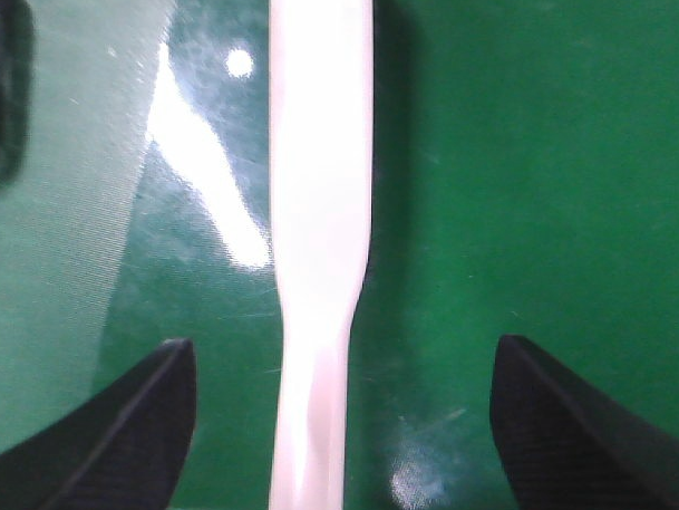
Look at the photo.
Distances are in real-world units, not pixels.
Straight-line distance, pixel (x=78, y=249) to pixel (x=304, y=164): 5.2 inches.
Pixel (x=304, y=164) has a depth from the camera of 8.1 inches.
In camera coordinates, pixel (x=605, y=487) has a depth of 3.0 inches.
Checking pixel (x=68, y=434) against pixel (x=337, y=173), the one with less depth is pixel (x=68, y=434).
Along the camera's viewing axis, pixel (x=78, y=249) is 10.6 inches out.
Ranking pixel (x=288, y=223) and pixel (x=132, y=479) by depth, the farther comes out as pixel (x=288, y=223).
